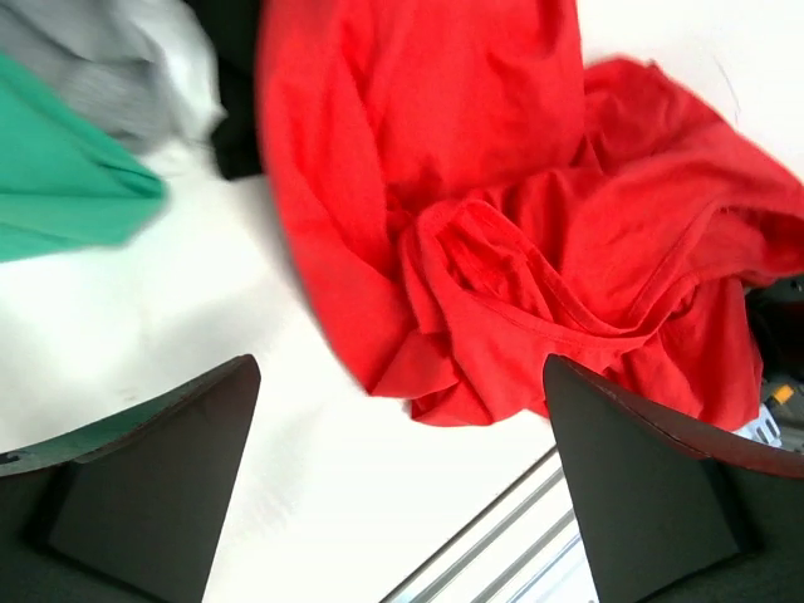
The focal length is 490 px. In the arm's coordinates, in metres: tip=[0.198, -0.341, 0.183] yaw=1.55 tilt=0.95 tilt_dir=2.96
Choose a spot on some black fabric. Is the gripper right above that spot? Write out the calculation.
Black fabric: pixel (230, 24)
Spot straight below the gripper: (348, 349)
Gap right in the image ≈ -0.064 m
Gap up in the image ≈ 0.160 m
Image right, in the arm's axes = (cos(yaw), sin(yaw)) = (cos(1.55), sin(1.55)) = (0.021, 1.000)
Image up, in the arm's axes = (-sin(yaw), cos(yaw)) = (-1.000, 0.021)
Move = gap right × image right + gap up × image up = -0.064 × (0.021, 1.000) + 0.160 × (-1.000, 0.021) = (-0.161, -0.061) m
New position = tip + move = (0.198, -0.341) + (-0.161, -0.061) = (0.037, -0.402) m
Distance to move = √((-0.161)² + (-0.061)²) = 0.172 m
Lined up (within 0.02 m)? 0.172 ≥ 0.02, so no
